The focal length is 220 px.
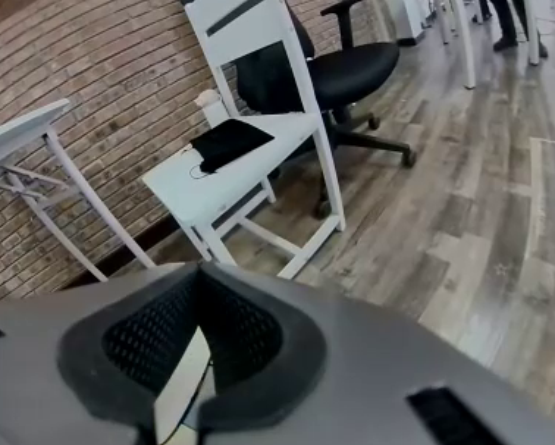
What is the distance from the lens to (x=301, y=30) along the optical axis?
31.19 inches

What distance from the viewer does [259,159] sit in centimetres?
41.8

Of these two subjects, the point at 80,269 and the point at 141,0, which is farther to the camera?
the point at 80,269

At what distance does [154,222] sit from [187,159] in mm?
574

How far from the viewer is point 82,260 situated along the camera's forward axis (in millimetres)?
711

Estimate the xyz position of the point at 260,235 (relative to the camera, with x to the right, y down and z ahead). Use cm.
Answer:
(-5.5, 4.5, 77.4)

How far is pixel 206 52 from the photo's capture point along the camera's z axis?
53.9cm

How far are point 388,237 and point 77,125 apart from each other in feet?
3.865

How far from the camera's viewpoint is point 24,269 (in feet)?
2.026

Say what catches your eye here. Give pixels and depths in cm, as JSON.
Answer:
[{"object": "brick wall", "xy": [27, 80], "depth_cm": 35.2}, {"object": "black office chair", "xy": [348, 71], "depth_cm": 57.3}, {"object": "white chair", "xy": [241, 172], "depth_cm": 40.2}]

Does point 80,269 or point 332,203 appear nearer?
point 332,203

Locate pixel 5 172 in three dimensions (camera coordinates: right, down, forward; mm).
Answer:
(-937, -95, 394)

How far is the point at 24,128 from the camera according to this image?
23.3 centimetres

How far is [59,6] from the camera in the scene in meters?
0.289

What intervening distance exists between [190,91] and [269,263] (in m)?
0.795

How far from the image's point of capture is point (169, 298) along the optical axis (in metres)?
0.084

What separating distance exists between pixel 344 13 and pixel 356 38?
3.448ft
